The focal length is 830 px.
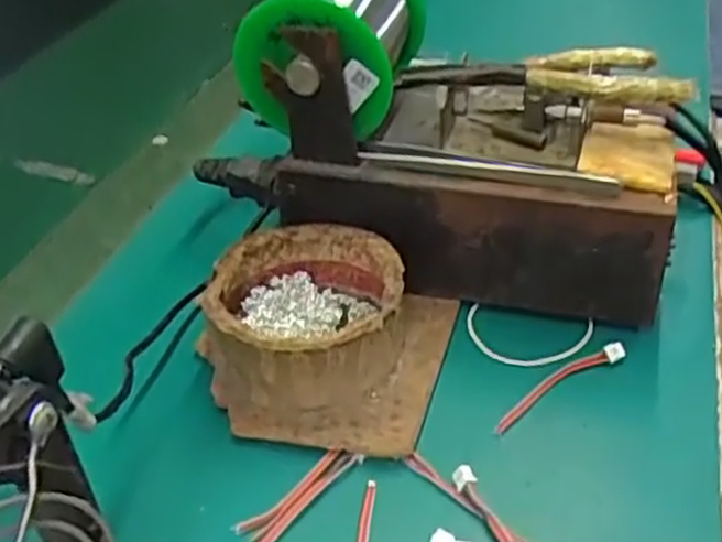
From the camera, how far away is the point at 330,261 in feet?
1.310

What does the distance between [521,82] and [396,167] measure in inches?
2.79

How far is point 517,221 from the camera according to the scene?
0.360 metres

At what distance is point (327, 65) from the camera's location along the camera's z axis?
35.2 centimetres

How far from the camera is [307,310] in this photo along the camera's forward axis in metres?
0.385

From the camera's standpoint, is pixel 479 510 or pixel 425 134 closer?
pixel 479 510

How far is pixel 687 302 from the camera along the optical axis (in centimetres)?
41.2

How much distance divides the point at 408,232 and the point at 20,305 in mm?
201

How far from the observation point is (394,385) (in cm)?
35.7

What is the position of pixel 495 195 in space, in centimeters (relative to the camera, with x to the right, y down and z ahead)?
(5.9, -3.3, 35.9)

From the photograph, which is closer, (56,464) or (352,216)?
(56,464)

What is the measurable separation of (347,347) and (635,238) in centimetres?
13.3

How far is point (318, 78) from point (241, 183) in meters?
0.080

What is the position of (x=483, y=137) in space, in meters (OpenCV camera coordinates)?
(0.059, -0.064, 0.392)

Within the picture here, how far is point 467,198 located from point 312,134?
2.93 inches

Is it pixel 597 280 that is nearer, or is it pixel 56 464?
pixel 56 464

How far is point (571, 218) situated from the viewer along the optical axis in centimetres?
35.2

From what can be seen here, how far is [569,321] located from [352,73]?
6.06 inches

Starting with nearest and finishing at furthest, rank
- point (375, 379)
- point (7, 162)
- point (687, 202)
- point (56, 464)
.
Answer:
point (56, 464) < point (375, 379) < point (687, 202) < point (7, 162)

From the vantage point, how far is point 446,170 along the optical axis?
0.366 meters

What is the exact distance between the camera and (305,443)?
0.335m

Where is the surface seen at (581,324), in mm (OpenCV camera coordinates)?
(107, 26, 392)

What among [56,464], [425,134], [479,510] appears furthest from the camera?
[425,134]
